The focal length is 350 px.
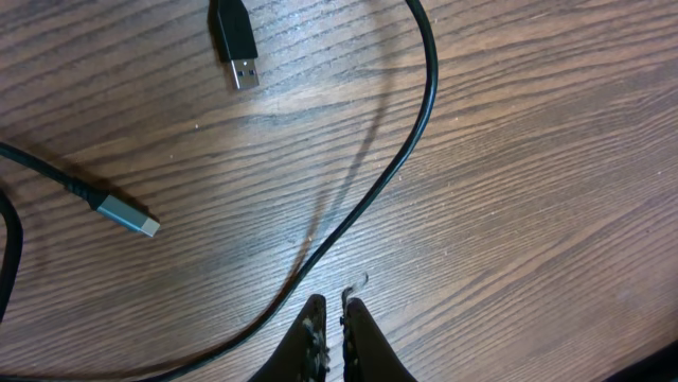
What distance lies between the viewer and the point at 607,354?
0.34m

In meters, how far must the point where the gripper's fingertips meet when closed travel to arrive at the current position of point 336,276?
0.12

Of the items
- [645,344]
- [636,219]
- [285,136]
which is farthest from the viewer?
[645,344]

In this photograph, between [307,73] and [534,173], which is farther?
[534,173]

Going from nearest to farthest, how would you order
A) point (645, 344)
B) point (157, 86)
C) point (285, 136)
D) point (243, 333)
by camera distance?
point (157, 86), point (285, 136), point (243, 333), point (645, 344)

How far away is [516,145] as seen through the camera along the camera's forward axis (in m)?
0.22

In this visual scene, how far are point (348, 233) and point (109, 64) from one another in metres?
0.15

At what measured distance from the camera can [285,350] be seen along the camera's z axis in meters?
0.06

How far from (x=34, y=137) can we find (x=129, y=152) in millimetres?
37

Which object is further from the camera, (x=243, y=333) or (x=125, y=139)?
(x=243, y=333)

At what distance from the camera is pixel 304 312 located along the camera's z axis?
0.264 ft

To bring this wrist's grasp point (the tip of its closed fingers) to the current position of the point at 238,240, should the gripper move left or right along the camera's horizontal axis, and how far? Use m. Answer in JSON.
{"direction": "left", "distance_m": 0.056}

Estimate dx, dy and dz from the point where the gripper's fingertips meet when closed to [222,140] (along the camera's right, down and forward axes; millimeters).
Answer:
(-58, -59, 77)

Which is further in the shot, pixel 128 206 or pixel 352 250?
pixel 352 250

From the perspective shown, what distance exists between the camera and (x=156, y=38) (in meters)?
0.15

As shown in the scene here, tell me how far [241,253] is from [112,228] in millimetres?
65

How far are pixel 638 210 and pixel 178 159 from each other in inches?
13.67

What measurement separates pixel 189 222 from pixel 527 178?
21.7 centimetres

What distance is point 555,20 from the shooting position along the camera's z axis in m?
0.20

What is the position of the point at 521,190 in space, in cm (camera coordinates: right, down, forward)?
(12.6, -0.1, 23.9)

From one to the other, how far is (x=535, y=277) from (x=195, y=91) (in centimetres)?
27.6

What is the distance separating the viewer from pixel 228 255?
0.634 feet

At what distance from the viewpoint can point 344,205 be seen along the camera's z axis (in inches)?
8.02

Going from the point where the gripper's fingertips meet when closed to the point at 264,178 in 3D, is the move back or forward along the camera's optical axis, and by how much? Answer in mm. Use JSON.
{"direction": "forward", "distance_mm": 89}

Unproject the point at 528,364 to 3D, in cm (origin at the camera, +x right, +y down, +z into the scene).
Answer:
(17.1, 15.8, 31.1)

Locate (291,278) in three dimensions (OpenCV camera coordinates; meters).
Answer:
(-0.030, 0.053, 0.210)

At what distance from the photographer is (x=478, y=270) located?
0.25 m
